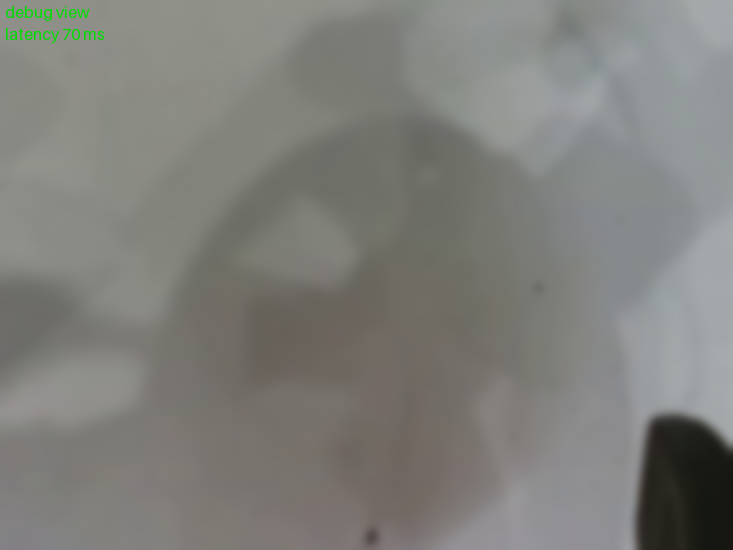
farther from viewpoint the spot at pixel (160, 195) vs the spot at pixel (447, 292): the spot at pixel (447, 292)
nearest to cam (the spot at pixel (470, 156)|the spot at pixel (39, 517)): the spot at pixel (39, 517)
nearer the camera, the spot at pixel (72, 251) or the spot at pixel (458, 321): the spot at pixel (72, 251)
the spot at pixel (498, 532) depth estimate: 11.1 in
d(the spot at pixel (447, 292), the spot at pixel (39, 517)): 5.3 in
